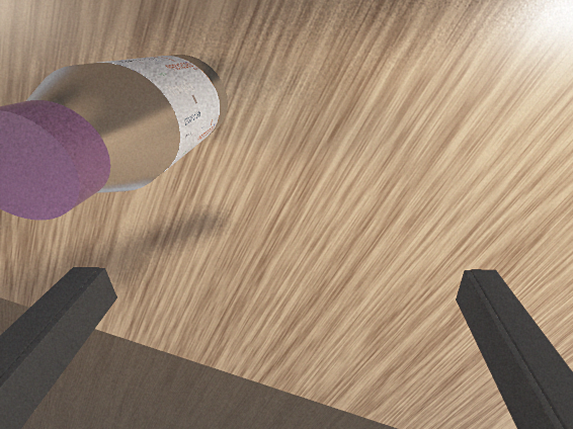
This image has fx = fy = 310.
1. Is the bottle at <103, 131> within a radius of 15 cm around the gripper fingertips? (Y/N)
Y
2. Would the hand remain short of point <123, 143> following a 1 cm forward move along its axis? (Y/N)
Y
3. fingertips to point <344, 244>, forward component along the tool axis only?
10.5 cm
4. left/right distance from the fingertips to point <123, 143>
5.0 cm to the left
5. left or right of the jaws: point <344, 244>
right
